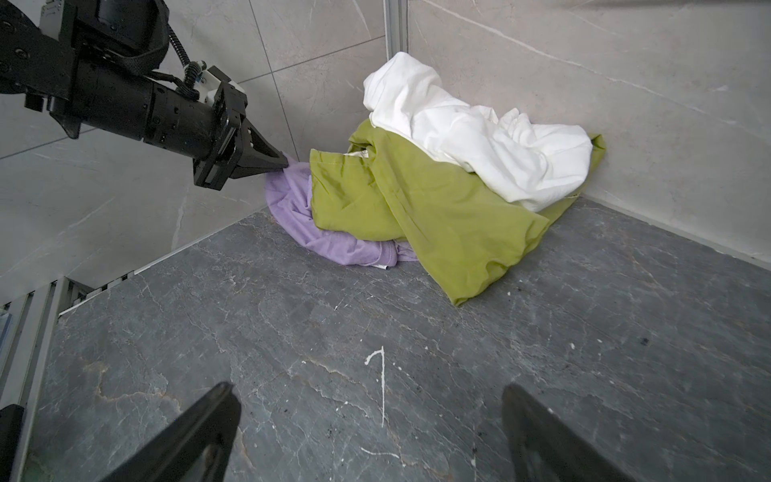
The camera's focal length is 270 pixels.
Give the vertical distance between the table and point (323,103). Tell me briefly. Its height is 96 millimetres.
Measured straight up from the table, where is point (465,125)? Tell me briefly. It's 115 millimetres up.
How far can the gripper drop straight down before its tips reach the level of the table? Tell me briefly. I'd estimate 177 millimetres.
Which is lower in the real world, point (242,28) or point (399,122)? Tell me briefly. Point (399,122) is lower.
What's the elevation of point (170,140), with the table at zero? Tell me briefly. It's 189 millimetres up.
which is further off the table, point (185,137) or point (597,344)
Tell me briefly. It's point (185,137).
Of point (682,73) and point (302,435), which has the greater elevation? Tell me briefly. It's point (682,73).
